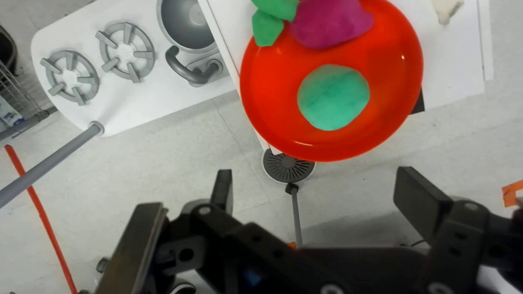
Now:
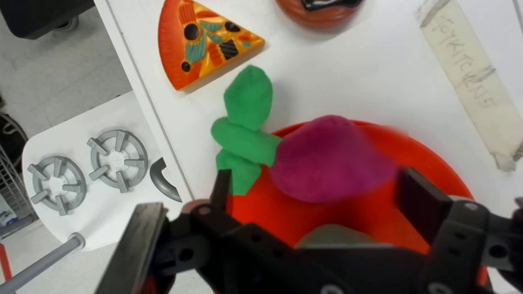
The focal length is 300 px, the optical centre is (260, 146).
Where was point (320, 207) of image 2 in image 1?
[321, 54]
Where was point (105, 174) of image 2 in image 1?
[116, 66]
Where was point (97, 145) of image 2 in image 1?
[105, 38]
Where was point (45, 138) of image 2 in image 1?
[52, 33]
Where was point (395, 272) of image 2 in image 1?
on the gripper
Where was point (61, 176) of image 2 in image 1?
[73, 69]
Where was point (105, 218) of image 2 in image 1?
[120, 107]
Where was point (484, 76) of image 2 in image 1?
out of view
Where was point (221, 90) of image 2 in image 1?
out of view
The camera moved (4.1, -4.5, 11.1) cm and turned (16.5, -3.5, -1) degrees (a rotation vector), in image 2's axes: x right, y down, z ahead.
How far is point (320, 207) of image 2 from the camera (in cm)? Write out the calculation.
Same point in image 1: (321, 54)
Lens distortion: small
Corrected for the turn = (321, 54) rotated by (-16.5, 3.5, 1) degrees = (338, 144)
Shift in y = 144 − 207 = -63 px
Pixels from centre = 144 − 146 = -2 px
Depth = (focal length × move down − pixels from centre × move ahead) ÷ shift = (300 × (-4.5) − (-2) × 11.1) ÷ (-63) = (-1350 − (-22.2)) ÷ (-63) = -1327.8 ÷ (-63) = 21.1 cm
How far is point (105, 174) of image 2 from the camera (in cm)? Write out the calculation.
Same point in image 1: (116, 66)
Lens distortion: small
Corrected for the turn = (116, 66) rotated by (-16.5, 3.5, 1) degrees = (143, 153)
Shift in x = 143 − 105 = 38 px
Pixels from centre = 143 − 260 = -117 px
Depth = (focal length × move right − pixels from centre × move ahead) ÷ shift = (300 × 4.1 − (-117) × 11.1) ÷ 38 = (1230 − (-1298.7)) ÷ 38 = 2528.7 ÷ 38 = 66.5 cm
